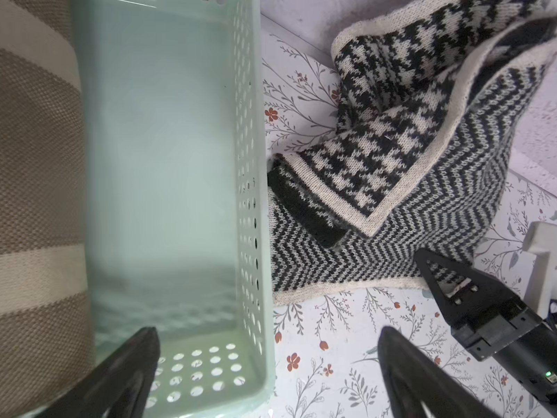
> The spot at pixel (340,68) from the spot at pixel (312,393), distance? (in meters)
0.331
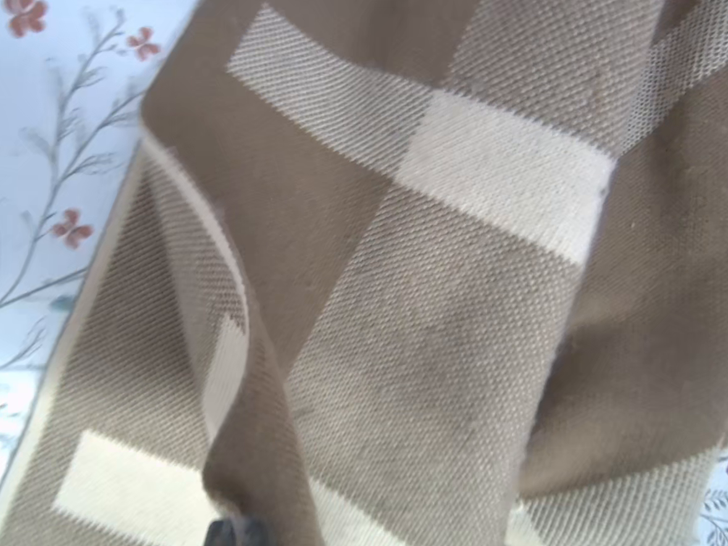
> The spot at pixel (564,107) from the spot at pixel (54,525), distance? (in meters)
0.224
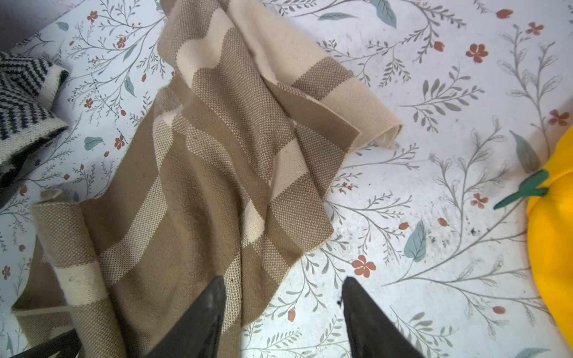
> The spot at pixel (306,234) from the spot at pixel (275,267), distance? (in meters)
0.049
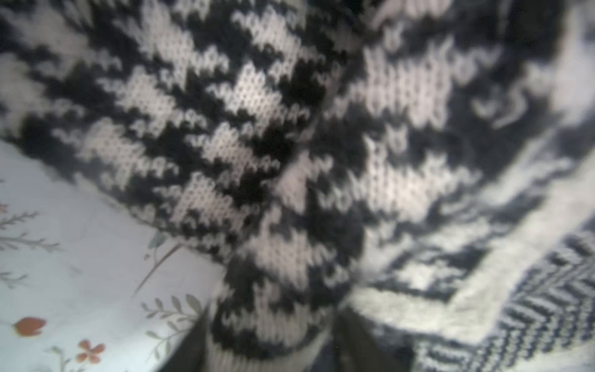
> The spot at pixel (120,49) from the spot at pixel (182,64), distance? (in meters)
0.024
